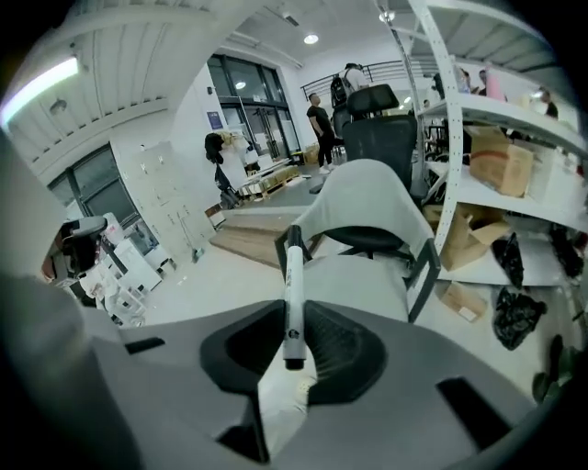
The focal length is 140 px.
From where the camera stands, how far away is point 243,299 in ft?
3.449

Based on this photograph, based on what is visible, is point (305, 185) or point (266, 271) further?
point (305, 185)

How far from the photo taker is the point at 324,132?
2.363 meters

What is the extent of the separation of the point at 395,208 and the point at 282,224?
4.048 feet

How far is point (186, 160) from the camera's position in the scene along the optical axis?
6.662 feet

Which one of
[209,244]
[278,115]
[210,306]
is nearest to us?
[210,306]

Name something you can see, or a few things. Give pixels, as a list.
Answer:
- marker (292, 292)

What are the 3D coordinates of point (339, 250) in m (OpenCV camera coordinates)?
(0.429, 0.161, 1.227)

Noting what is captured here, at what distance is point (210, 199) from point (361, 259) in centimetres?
293.2

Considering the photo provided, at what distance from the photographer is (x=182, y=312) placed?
1.076 m

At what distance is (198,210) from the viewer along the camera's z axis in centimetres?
211.6

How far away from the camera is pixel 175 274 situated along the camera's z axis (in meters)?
1.721

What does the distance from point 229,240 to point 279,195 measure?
106.1 centimetres

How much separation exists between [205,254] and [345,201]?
2.171 meters

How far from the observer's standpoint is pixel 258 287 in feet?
3.666

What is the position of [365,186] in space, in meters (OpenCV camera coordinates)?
(0.267, -0.170, 0.461)

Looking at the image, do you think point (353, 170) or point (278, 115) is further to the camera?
point (278, 115)

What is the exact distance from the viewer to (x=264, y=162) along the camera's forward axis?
3.315 meters
